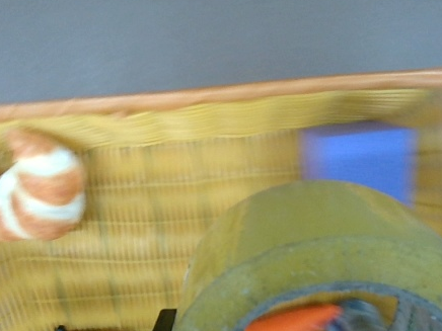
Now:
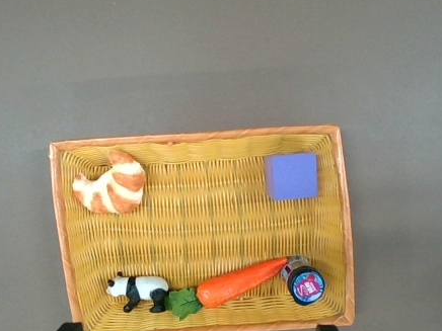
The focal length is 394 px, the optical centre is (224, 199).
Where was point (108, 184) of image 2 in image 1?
[12, 194]
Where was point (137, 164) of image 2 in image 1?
[64, 154]
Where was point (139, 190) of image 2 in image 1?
[72, 201]
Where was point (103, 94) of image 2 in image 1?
[0, 16]
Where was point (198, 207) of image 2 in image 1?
[186, 218]
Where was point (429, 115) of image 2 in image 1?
out of view
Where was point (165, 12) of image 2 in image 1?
out of view
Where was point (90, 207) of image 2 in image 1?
out of view
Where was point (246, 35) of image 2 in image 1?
out of view
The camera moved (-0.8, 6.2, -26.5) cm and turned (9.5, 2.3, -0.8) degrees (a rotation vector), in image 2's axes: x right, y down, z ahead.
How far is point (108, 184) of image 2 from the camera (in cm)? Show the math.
Match in image 1: (12, 194)
Lens distortion: small
Without the rotation = (12, 194) rotated by (-9.5, -2.3, 0.8) degrees = (-12, 257)
Disparity in x = -12 - 108 = -120 px
Pixels from centre = -12 - 224 = -236 px
Depth = (focal length * move right - pixels from centre * move ahead) / disparity = (394 * (-0.8) - (-236) * (-26.5)) / (-120) = (-315.2 - 6254) / (-120) = -6569.2 / (-120) = 54.7 cm
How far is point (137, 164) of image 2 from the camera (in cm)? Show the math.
Match in image 1: (64, 154)
Lens distortion: small
Without the rotation = (64, 154) rotated by (-9.5, -2.3, 0.8) degrees = (46, 217)
Disparity in x = 46 - 137 = -91 px
Pixels from centre = 46 - 224 = -178 px
Depth = (focal length * move right - pixels from centre * move ahead) / disparity = (394 * (-0.8) - (-178) * (-26.5)) / (-91) = (-315.2 - 4717) / (-91) = -5032.2 / (-91) = 55.3 cm
